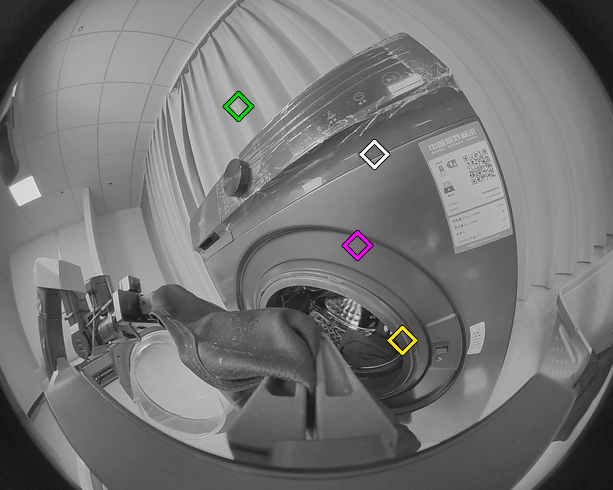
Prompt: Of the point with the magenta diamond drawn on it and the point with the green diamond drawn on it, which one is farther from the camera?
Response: The point with the green diamond drawn on it

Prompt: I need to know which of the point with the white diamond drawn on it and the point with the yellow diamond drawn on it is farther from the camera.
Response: The point with the yellow diamond drawn on it

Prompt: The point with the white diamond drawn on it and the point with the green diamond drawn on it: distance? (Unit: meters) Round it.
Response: About 1.16 m

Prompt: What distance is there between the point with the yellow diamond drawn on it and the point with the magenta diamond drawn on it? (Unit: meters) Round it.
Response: About 0.15 m

